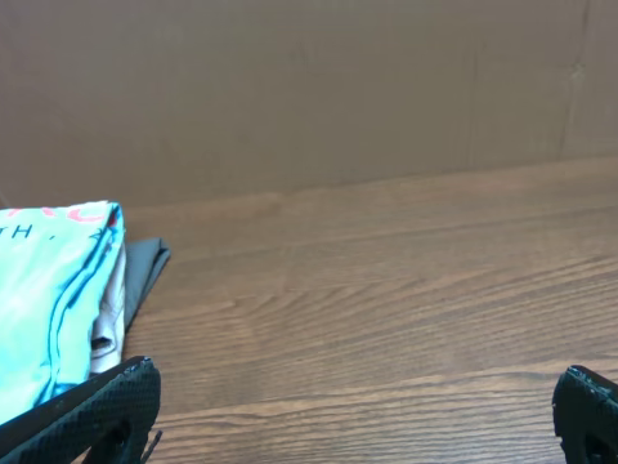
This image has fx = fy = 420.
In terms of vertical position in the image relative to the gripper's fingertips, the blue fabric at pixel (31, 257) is further up.
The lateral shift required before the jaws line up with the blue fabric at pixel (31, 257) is 26.0 cm left.
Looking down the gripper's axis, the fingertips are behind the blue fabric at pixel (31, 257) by 21.4 cm.
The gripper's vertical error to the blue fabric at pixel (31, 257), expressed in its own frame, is 8.8 cm down.
